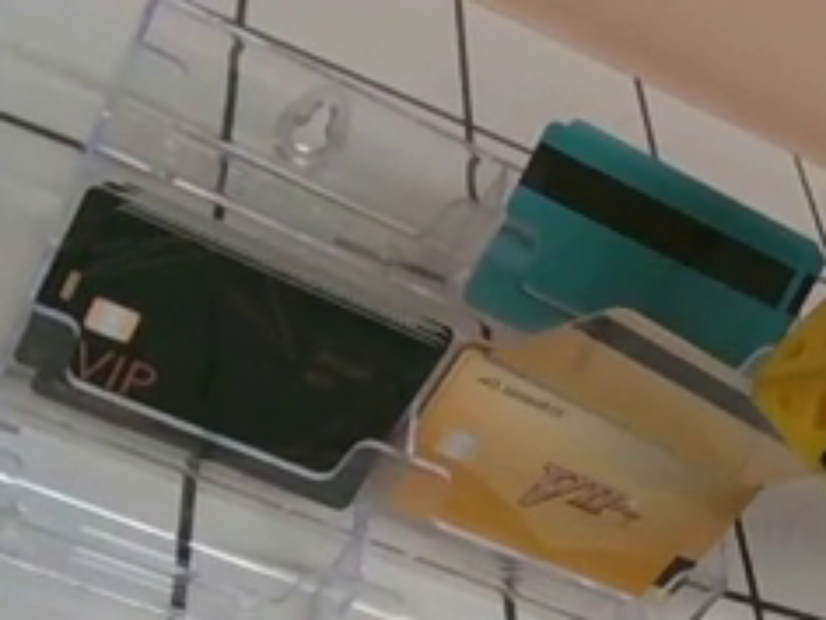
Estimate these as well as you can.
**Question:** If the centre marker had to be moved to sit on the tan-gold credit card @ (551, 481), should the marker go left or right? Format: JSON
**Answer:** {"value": "right"}

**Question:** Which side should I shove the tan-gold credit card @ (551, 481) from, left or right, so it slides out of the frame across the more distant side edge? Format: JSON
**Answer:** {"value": "right"}

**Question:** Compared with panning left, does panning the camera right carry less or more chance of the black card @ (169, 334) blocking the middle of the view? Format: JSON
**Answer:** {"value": "less"}

